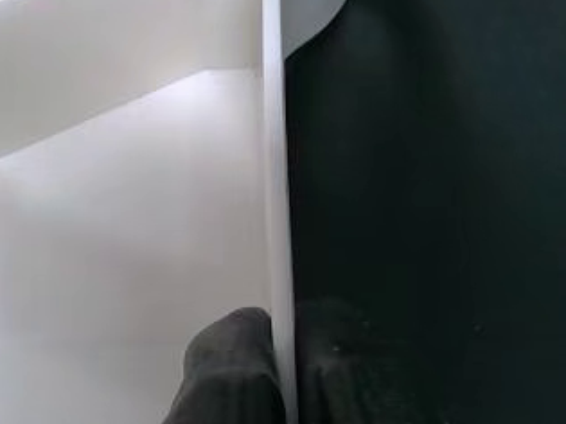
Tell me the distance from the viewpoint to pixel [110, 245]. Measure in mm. 157 millimetres
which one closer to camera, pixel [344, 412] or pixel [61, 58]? pixel [344, 412]
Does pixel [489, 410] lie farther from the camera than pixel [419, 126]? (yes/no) no
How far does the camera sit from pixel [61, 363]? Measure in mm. 143 millimetres
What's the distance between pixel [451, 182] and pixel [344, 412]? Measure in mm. 98 millimetres
